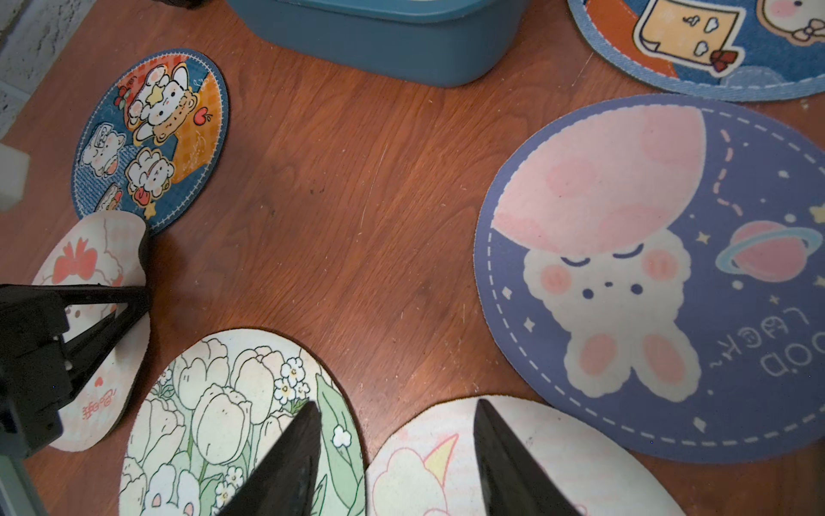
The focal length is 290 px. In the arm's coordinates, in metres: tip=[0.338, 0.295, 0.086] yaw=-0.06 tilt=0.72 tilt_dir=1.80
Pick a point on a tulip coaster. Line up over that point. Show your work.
Tulip coaster: pixel (224, 400)
Spot straight below the gripper: (431, 379)
Offset right in the image ≈ -0.138 m
Offset up in the image ≈ -0.019 m
Image right, in the arm's axes = (cos(yaw), sin(yaw)) = (cos(-0.06), sin(-0.06)) = (0.998, -0.060)
Image up, in the arm's axes = (-sin(yaw), cos(yaw)) = (0.060, 0.998)
Move = offset right × image right + offset up × image up = -0.138 × (0.998, -0.060) + (-0.019) × (0.060, 0.998) = (-0.139, -0.011) m
Target = tip + move = (0.338, 0.295) + (-0.139, -0.011) = (0.199, 0.284) m
Length of the move = √((-0.139)² + (-0.011)²) = 0.139 m
Lined up to begin with (within 0.02 m)? 0.139 ≥ 0.02, so no
